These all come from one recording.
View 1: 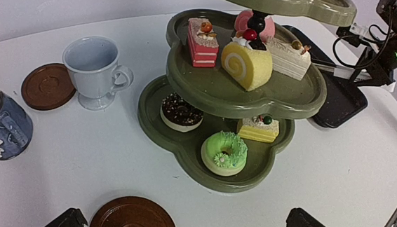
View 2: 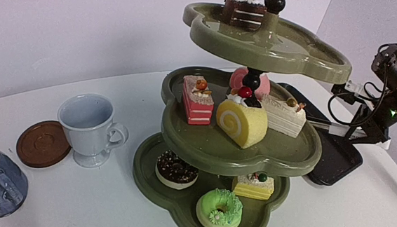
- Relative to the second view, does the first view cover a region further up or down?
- Down
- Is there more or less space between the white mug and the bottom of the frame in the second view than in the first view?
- Less
